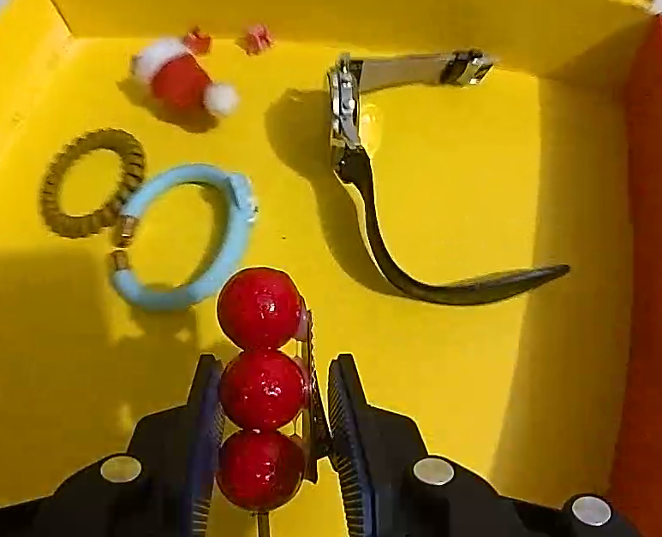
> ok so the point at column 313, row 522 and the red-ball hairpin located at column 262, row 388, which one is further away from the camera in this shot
The point at column 313, row 522
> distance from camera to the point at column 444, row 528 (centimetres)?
About 7 cm
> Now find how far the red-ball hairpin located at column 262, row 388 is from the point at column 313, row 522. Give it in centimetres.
About 8 cm
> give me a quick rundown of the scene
A black two-fingered gripper is reaching into a yellow box, with a hair clip of three red balls between its fingers. Also in the box are a watch with a dark strap, a light blue bracelet, a brown coil ring and a small red-and-white Santa hat. A couple of tiny red or pink bits sit near the back wall.
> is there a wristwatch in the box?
Yes, there's a watch.
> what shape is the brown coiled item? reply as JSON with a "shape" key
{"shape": "ring"}
